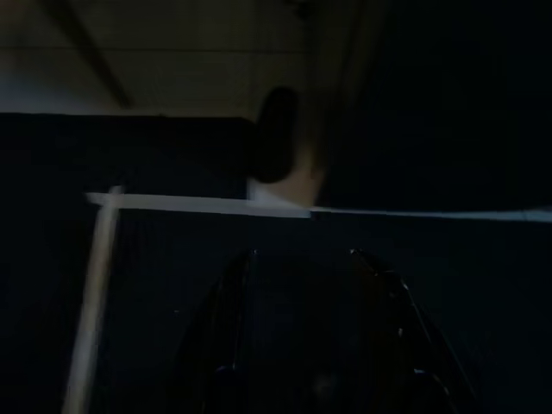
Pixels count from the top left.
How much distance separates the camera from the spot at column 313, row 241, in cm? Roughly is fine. I'd say 61 centimetres.
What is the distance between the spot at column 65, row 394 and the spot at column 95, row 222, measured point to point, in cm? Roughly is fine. About 27 centimetres.
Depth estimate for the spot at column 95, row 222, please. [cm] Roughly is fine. 62 centimetres, roughly.
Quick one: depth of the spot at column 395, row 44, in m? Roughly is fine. About 0.24 metres from the camera.
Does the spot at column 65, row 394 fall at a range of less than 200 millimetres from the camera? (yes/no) No.
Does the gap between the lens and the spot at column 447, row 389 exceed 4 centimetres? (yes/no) Yes.
